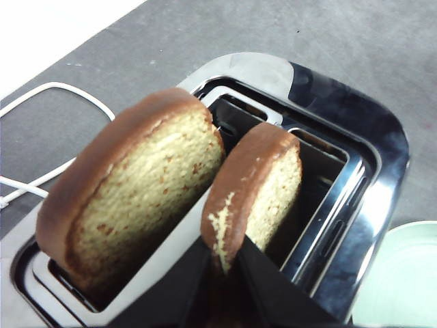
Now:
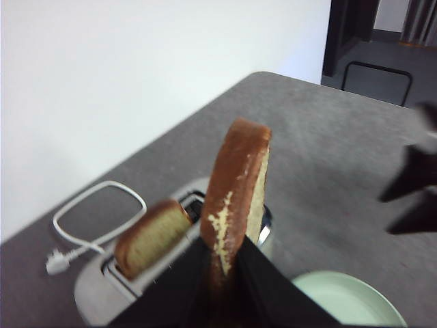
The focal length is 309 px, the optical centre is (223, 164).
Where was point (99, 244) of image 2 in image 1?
[42, 185]
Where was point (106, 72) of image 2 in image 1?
out of view
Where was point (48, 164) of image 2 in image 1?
out of view
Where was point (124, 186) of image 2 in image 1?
[77, 89]
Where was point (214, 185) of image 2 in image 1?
moved
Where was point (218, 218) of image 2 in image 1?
moved
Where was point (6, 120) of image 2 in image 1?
out of view
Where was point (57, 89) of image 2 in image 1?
out of view
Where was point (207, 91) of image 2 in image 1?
out of view
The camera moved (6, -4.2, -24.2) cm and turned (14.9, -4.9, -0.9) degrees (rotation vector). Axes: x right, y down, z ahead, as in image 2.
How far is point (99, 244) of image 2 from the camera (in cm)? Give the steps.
Same point in image 1: (42, 185)
Lens distortion: small
Corrected for the turn = (42, 185) rotated by (-14.9, 4.9, 0.9) degrees = (67, 263)
Parallax in x = 67 - 99 = -32 px
Pixels from centre = 67 - 223 = -156 px
Depth = (focal length * move right - pixels from centre * move ahead) / parallax = (309 * 6 - (-156) * (-24.2)) / (-32) = (1854 - 3775.2) / (-32) = -1921.2 / (-32) = 60.0 cm
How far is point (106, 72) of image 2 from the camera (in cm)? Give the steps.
Same point in image 1: out of view, so can't triangulate
Depth by eye: about 68.3 cm
